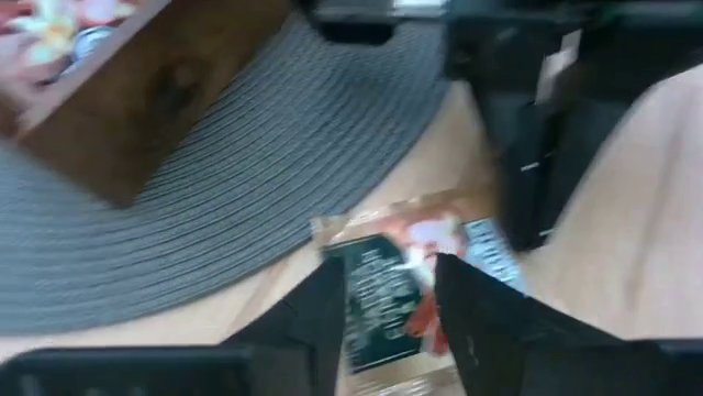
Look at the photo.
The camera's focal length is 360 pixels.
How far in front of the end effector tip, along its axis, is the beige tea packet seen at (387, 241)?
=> About 2.6 cm, forward only.
